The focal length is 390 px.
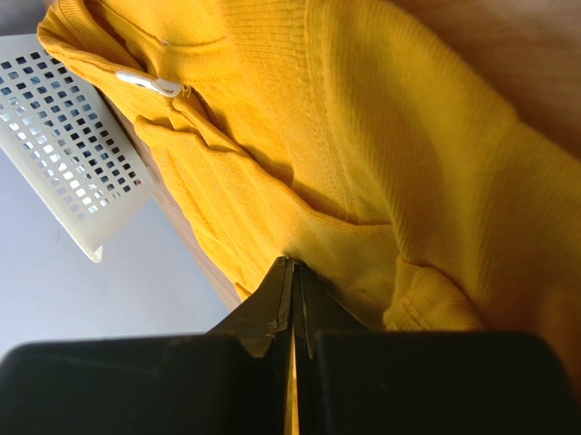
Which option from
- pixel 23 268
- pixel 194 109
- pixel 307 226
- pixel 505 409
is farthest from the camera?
pixel 23 268

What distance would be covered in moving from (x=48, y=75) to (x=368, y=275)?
0.432 meters

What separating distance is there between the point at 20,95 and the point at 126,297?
21.87 inches

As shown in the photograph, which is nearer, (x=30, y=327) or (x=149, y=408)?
(x=149, y=408)

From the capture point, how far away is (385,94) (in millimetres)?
74

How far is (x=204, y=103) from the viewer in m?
0.150

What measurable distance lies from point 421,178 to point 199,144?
107mm

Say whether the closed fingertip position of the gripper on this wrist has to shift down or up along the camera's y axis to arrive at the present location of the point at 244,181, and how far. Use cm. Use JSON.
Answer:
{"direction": "up", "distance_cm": 3.0}

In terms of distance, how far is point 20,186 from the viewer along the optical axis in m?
0.713

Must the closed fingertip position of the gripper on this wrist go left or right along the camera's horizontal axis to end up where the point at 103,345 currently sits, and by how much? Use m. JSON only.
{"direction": "left", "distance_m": 0.019}

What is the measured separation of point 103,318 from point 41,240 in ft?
0.673

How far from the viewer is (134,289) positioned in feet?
2.808

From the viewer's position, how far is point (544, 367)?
31 mm

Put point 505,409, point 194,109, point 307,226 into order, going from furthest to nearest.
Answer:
point 194,109
point 307,226
point 505,409

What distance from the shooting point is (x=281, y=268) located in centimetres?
12.7

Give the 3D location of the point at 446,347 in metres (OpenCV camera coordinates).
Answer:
(0.013, 0.011, 0.033)

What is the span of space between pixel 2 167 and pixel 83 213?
408 millimetres

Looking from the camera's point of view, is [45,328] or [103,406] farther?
[45,328]

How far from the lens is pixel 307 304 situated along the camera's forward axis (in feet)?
0.309

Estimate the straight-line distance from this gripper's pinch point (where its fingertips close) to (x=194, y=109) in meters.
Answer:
0.071

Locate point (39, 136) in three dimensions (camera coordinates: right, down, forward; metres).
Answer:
(-0.254, -0.082, 0.397)

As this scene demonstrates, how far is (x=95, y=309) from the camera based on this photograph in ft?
2.688

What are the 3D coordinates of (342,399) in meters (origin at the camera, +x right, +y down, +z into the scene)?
(0.004, 0.014, 0.030)

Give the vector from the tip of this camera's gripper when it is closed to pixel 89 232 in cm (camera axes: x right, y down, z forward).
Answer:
(-21.8, -0.1, 27.2)

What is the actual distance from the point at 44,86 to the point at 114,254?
1.584ft

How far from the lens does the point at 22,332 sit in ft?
2.480
